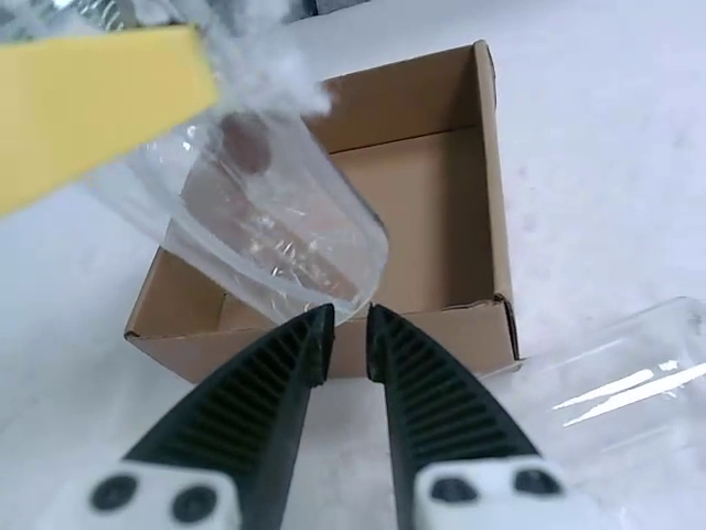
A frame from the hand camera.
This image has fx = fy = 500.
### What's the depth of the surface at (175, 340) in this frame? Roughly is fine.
about 22 centimetres

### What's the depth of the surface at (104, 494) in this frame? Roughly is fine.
about 7 centimetres

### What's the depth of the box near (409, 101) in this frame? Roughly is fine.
about 30 centimetres

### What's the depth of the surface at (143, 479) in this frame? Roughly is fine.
about 8 centimetres

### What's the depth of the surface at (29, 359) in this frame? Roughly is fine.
about 31 centimetres

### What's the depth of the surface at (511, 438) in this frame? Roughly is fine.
about 9 centimetres

